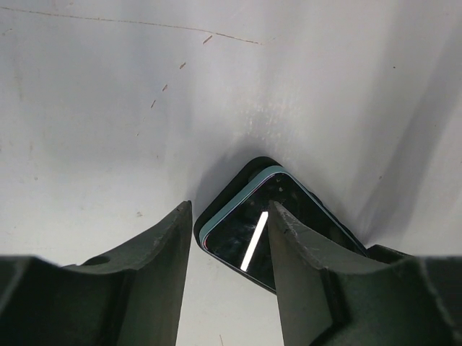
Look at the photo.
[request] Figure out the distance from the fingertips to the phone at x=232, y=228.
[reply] 35 millimeters
